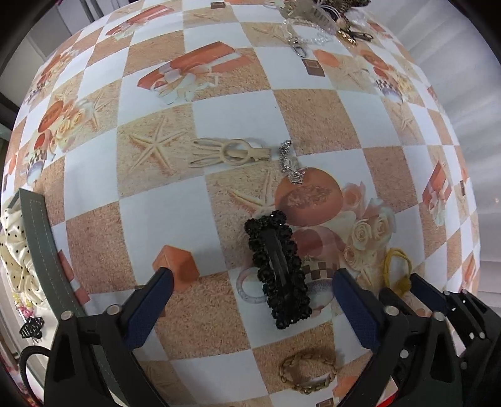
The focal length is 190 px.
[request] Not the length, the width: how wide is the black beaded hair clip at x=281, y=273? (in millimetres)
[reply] 29 millimetres.
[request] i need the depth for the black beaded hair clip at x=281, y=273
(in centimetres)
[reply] 11.6 centimetres.
